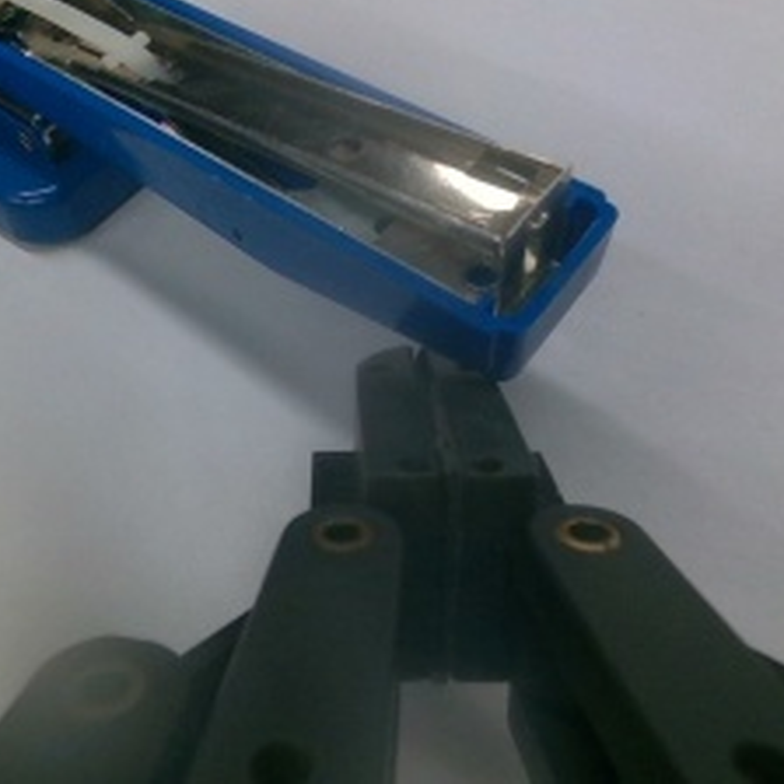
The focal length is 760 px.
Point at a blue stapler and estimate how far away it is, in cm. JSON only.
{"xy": [47, 89], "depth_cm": 11.5}
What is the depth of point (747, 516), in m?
0.106
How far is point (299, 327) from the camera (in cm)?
12.6
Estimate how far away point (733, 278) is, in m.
0.127
